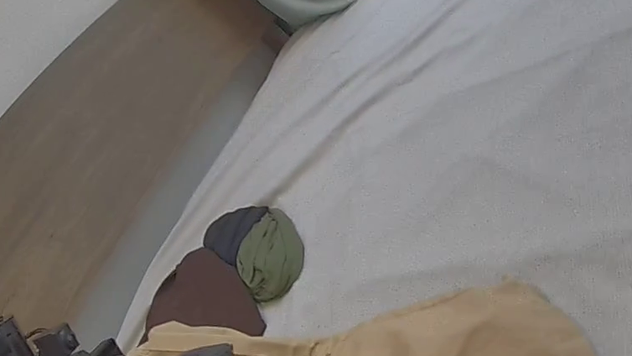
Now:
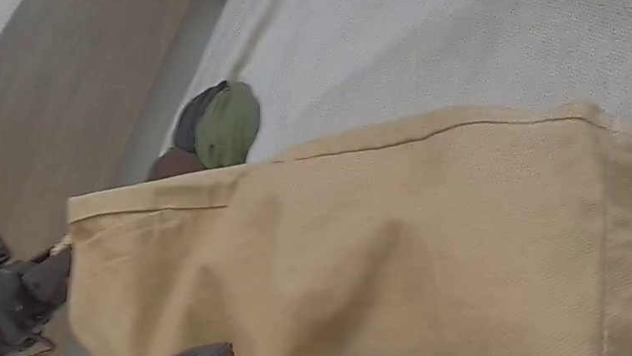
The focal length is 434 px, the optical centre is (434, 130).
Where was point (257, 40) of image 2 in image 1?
[301, 174]
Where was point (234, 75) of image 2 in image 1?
[273, 199]
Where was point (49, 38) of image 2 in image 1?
[86, 91]
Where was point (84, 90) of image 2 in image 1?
[108, 150]
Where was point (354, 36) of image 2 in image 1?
[410, 238]
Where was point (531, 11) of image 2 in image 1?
[549, 292]
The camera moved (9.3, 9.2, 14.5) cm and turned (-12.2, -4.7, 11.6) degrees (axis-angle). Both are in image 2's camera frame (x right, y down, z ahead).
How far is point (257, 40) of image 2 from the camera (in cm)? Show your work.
Match in image 1: (301, 174)
Lens distortion: too large to triangulate
Depth by eye ≈ 61.3 cm
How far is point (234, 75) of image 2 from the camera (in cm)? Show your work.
Match in image 1: (273, 199)
Lens distortion: too large to triangulate
Depth by eye ≈ 62.1 cm
